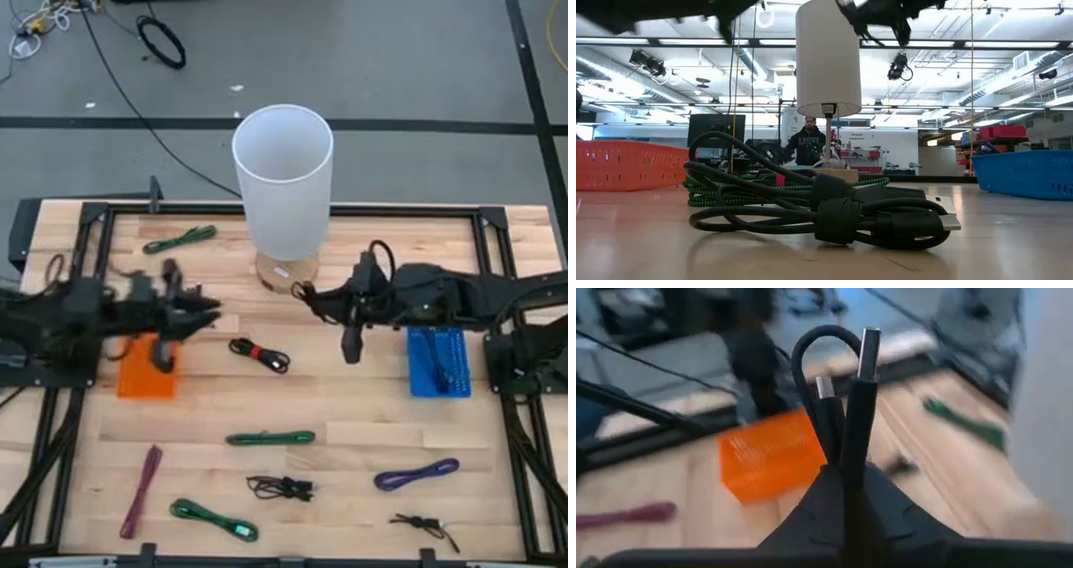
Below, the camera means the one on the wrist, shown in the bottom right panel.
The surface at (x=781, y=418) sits 20 inches from the camera.
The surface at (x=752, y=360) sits 21 inches from the camera.
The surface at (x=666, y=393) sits 101 inches from the camera.
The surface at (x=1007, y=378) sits 23 inches from the camera.
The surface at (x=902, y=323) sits 116 inches from the camera.
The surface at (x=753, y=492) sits 18 inches from the camera.
